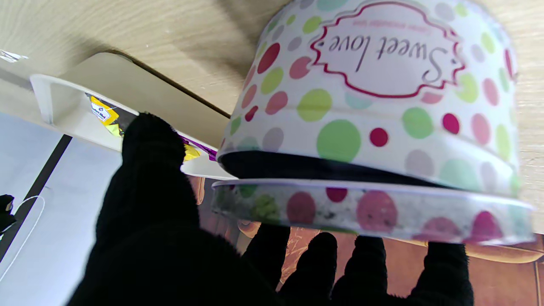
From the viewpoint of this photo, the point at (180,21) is 0.125 m away.
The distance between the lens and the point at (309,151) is 0.061 m.
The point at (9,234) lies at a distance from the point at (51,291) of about 0.258 m.
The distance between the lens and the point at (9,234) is 0.732 m.
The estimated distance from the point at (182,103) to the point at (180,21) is 0.085 m.
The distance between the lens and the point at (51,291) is 0.820 m.
